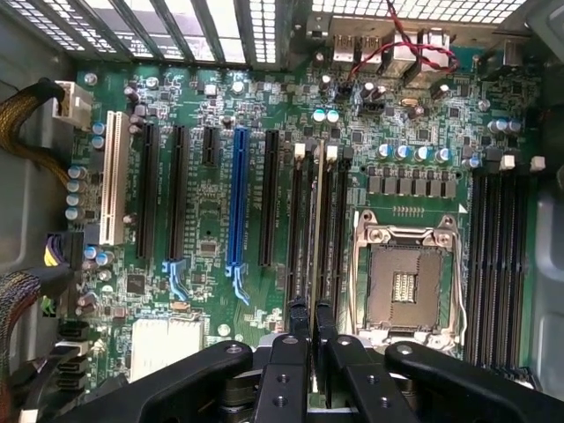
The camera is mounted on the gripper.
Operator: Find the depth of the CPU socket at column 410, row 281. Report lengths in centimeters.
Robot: 23.5 centimeters.
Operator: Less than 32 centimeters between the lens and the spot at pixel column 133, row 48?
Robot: Yep.
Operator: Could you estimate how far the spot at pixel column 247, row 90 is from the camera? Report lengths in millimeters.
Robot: 236 millimeters.
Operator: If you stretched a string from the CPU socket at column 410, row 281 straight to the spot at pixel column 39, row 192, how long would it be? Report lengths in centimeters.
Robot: 24.6 centimeters.
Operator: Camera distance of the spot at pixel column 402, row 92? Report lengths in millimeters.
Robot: 237 millimeters.
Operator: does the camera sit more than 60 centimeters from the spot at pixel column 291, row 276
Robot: Nope.
